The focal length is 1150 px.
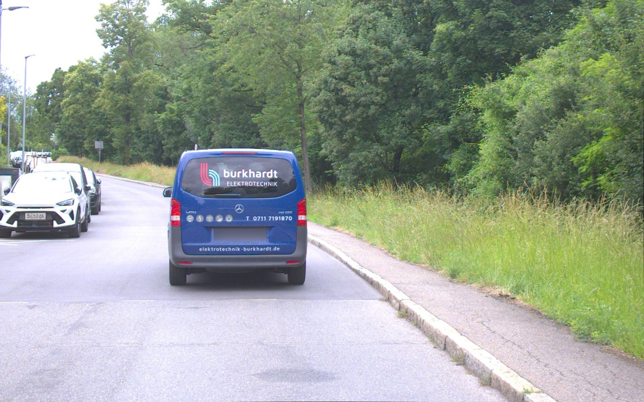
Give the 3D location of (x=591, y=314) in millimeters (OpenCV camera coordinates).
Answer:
(2748, 1183, 11643)

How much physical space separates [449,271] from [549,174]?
17.3ft

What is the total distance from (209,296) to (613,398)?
7.51 metres

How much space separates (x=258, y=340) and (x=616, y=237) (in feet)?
19.2

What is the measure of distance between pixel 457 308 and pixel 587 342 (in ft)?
6.89

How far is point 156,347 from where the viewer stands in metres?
10.2

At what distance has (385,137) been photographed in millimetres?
42694

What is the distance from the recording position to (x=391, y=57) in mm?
40516

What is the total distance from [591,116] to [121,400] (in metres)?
15.3

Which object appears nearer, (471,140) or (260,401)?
(260,401)

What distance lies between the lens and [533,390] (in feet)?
25.2

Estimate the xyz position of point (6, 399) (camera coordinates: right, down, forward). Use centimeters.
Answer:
(-210, 135, 771)

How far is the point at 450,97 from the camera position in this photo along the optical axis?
39.5 meters

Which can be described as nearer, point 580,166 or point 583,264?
point 583,264

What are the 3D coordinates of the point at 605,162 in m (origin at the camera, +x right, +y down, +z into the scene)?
(5.18, -0.63, 20.84)

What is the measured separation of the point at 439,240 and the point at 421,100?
22.9 meters

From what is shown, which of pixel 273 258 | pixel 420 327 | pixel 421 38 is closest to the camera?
pixel 420 327

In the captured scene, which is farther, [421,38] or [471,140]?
[421,38]

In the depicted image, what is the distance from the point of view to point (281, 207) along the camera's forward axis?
47.6 feet

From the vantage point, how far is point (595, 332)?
1089 centimetres

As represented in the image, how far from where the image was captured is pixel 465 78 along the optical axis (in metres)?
38.3

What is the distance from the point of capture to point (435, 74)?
39843 mm

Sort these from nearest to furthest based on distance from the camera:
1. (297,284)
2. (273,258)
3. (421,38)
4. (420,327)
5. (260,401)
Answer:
(260,401) → (420,327) → (273,258) → (297,284) → (421,38)
